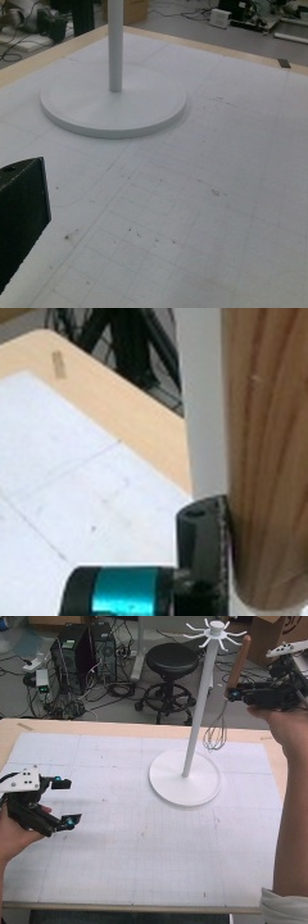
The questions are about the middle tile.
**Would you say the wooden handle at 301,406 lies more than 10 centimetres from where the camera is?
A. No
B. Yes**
A

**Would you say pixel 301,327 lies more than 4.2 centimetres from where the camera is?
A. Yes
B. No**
A

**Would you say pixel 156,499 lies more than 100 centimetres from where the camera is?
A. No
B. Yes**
A

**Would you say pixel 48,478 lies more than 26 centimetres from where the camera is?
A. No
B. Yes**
B

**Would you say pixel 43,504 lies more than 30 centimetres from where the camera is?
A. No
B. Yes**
B

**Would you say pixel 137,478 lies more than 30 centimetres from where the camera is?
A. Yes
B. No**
A

